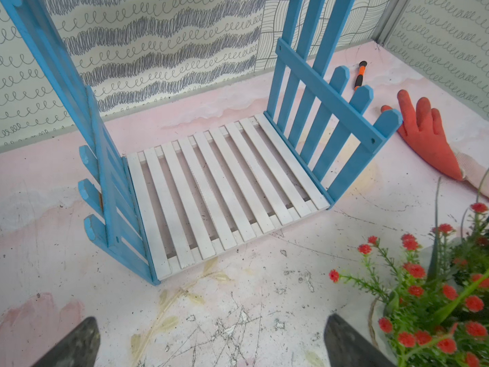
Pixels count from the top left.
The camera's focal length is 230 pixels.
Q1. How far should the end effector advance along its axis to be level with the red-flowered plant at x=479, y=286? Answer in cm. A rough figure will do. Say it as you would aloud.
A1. Five centimetres.

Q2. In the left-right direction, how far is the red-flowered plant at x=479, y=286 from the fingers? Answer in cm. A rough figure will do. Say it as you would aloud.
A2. Right by nineteen centimetres.

